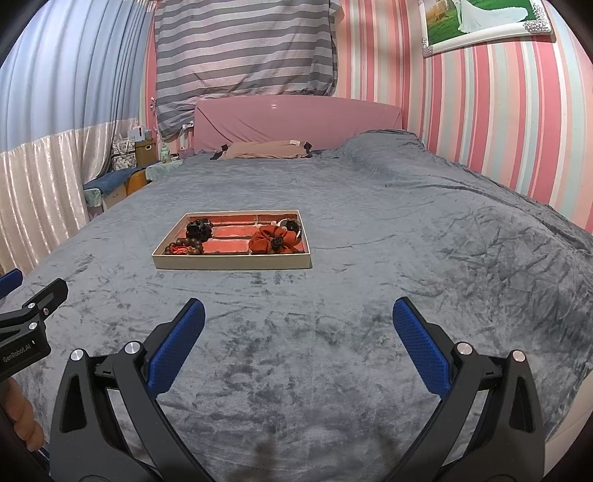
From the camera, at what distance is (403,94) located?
1771mm

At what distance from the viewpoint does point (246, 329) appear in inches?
12.11

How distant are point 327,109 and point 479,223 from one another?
176.8cm

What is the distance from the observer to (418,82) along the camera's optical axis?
58.26 inches

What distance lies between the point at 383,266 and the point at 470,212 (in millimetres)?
354

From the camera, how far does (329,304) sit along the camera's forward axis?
0.362m

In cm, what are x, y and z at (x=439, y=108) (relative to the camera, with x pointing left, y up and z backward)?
(-108.8, 97.5, -129.9)

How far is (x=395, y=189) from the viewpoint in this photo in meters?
0.871

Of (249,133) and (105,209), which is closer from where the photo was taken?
(105,209)

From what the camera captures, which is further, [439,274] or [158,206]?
[158,206]

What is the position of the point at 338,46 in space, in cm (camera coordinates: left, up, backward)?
(-40.1, 180.7, -160.8)

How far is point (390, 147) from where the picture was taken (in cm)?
152.2

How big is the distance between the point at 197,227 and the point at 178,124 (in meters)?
1.942

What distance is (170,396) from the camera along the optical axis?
19.0 centimetres

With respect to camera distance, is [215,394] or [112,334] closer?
[215,394]

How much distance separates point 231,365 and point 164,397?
0.101 meters

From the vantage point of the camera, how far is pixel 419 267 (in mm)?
438
